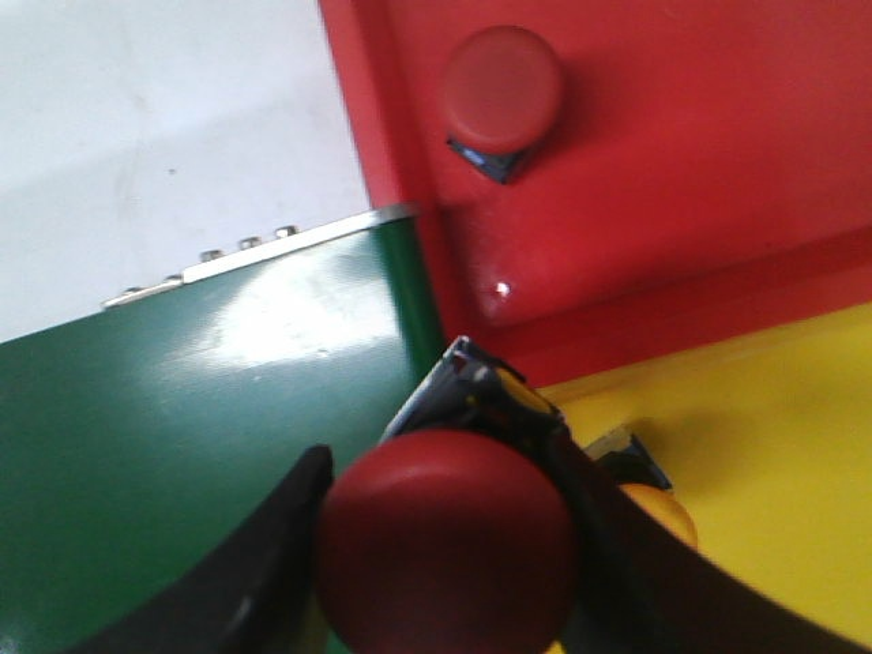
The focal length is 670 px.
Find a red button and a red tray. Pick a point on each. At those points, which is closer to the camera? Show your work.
Red button: at (504, 78), depth: about 20.7 cm
Red tray: at (688, 210), depth: about 27.1 cm
Depths: 20.7 < 27.1
Closer to the camera: red button
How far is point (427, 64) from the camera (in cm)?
28.1
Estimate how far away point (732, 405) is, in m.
0.27
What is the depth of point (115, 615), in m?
0.24
